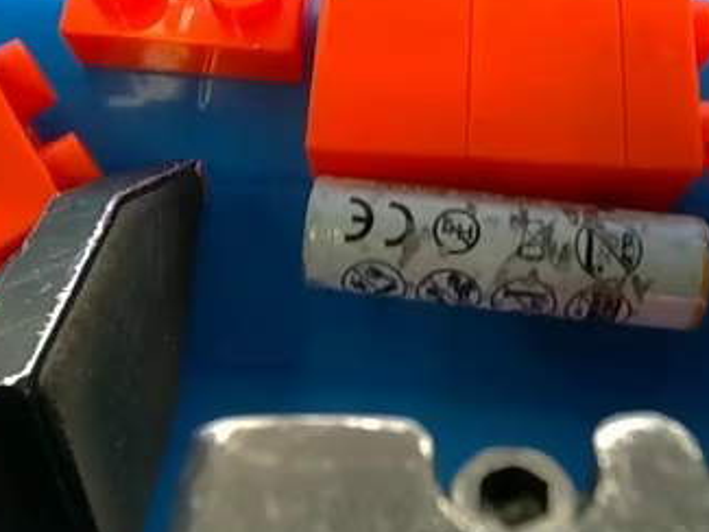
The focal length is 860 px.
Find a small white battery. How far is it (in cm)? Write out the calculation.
Location: (415, 243)
Endpoints: (502, 309), (514, 201)
Size in pixels = sqrt((514 - 502)^2 + (309 - 201)^2) = 109 px
Real size: about 1.2 cm
Distance from the camera = focal length * real size / size in pixels = 860 * 1.2 / 109 = 9.5 cm
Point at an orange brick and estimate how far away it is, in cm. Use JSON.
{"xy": [149, 7], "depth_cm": 10.7}
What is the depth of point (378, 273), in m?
0.10
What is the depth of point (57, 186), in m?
0.10
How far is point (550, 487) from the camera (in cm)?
5.8
